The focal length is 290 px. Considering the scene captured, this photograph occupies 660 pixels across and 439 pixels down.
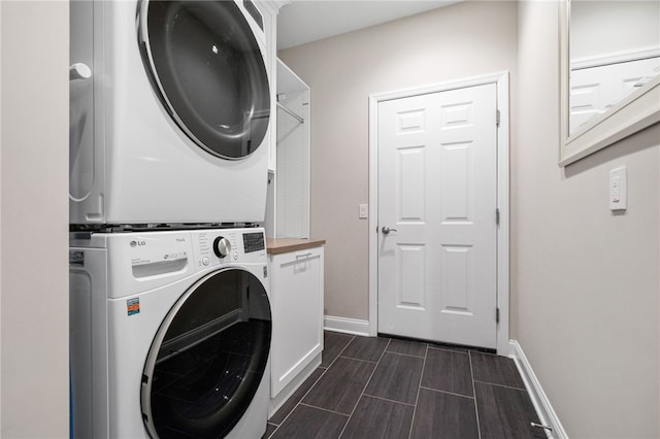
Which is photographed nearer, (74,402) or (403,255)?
(74,402)

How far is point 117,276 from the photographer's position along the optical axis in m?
0.69

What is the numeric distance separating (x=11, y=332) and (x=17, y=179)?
0.89 feet

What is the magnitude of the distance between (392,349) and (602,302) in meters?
1.53

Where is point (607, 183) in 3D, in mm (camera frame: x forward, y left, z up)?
(839, -811, 104)

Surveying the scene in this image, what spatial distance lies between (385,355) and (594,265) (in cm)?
149

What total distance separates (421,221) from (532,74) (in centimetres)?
115

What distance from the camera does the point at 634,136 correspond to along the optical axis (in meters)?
0.71

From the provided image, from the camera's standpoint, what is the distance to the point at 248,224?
1248 mm

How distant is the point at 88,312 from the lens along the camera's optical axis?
713mm

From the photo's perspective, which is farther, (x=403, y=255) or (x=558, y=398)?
(x=403, y=255)

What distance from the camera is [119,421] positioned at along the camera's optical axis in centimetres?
69

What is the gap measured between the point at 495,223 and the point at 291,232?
5.48 ft

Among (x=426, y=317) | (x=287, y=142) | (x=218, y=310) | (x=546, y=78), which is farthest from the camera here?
(x=287, y=142)

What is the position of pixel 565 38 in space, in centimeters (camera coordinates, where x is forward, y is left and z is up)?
(116, -95, 73)

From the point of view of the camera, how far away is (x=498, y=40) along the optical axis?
2.10m

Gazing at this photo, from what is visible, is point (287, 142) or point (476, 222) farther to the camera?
point (287, 142)

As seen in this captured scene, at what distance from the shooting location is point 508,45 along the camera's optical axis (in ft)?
6.81

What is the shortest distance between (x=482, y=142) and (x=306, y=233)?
1.60 meters

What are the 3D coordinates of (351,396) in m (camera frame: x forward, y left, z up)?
(1.57, -0.12, -0.97)

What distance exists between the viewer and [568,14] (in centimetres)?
113

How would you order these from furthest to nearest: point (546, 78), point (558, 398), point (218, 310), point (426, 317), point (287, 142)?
point (287, 142) → point (426, 317) → point (546, 78) → point (558, 398) → point (218, 310)

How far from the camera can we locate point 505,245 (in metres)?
2.06
